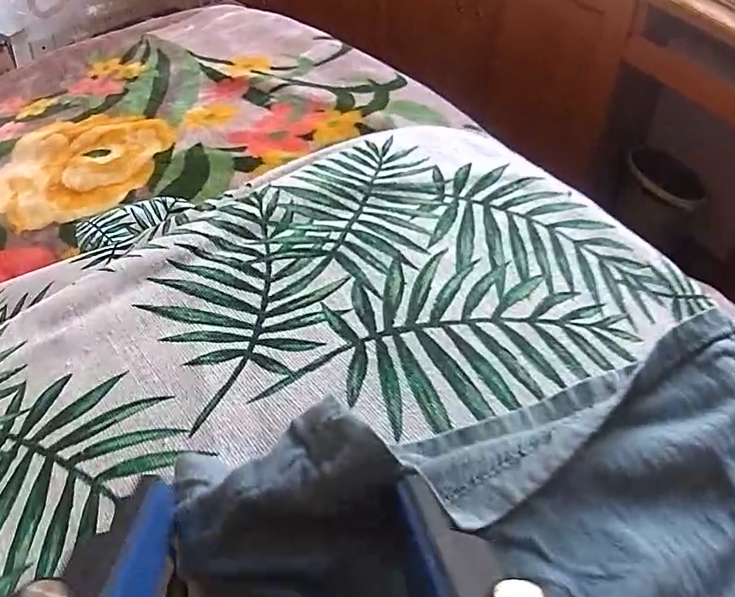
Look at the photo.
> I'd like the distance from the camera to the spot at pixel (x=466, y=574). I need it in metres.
0.081 meters
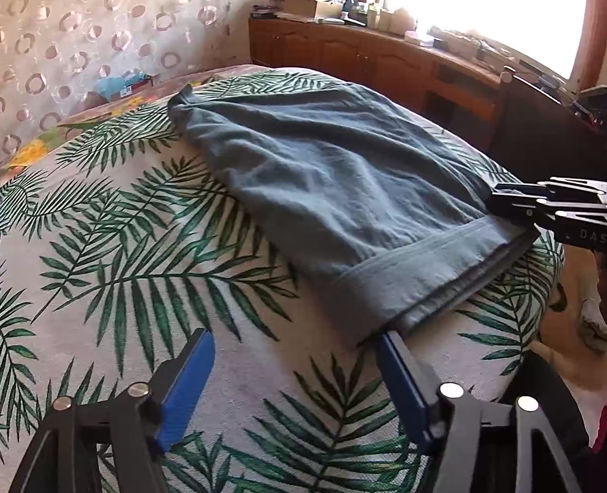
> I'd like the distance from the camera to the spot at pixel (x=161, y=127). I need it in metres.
0.268 meters
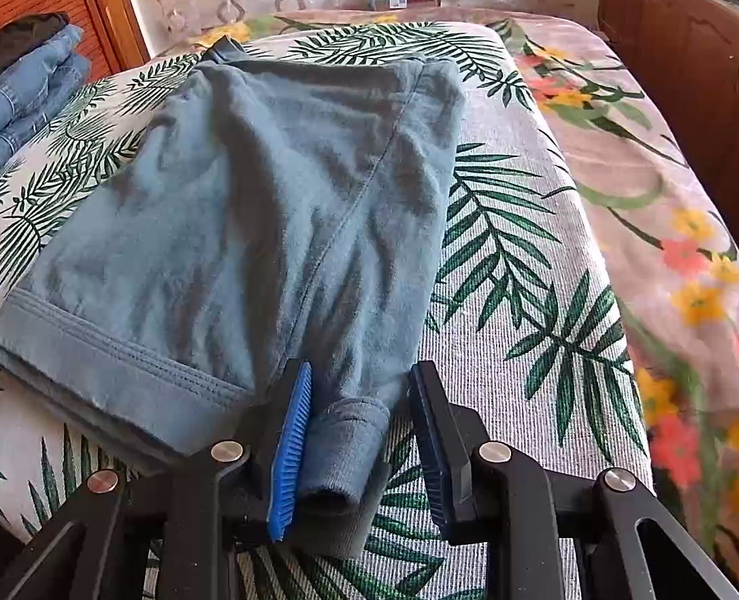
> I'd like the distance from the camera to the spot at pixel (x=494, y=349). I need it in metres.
0.139 meters
